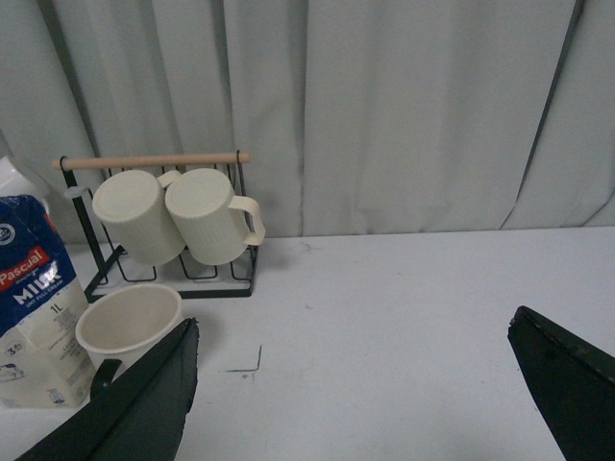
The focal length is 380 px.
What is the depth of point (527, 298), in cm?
50.2
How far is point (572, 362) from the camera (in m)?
0.08
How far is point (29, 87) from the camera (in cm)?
47.8
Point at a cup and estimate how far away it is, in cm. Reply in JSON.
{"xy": [204, 206], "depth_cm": 41.4}
